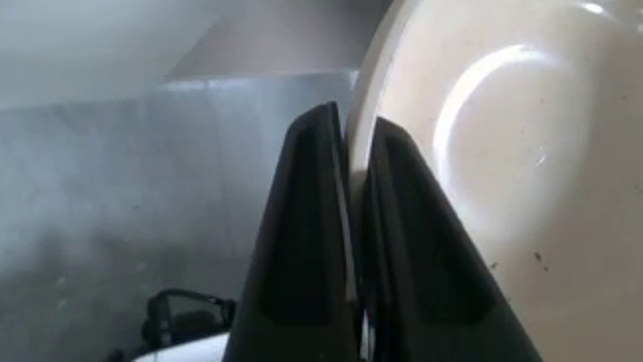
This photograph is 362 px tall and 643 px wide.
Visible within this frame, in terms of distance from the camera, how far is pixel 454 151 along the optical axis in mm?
160

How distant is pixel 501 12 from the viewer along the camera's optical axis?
14.9cm

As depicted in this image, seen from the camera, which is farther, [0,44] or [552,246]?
[0,44]

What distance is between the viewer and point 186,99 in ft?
2.93

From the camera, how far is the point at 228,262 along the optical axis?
0.92 meters

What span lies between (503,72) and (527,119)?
0.01 m

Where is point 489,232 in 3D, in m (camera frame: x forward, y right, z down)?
(0.166, 0.043, 0.013)

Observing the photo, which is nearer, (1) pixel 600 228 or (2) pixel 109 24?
(1) pixel 600 228

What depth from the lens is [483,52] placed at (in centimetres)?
15.4

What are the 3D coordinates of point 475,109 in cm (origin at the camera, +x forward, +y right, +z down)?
(15.9, 3.8, -1.8)

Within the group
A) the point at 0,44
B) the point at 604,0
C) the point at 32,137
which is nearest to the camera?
the point at 604,0

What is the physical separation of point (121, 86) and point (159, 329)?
26.5 centimetres

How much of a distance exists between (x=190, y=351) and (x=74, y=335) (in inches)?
11.90

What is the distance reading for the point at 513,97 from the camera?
0.528ft

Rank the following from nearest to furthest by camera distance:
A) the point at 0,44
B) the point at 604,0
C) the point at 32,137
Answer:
1. the point at 604,0
2. the point at 0,44
3. the point at 32,137

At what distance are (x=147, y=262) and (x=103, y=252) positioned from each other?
0.06 meters

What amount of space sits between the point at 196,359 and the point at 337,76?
1.800ft

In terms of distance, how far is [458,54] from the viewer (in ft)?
0.49

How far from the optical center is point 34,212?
0.80 m

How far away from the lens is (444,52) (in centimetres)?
14.6

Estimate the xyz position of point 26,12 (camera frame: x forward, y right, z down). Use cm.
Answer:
(42.5, -19.9, -11.4)

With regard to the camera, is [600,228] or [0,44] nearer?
[600,228]

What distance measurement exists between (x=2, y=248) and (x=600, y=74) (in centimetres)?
78.1
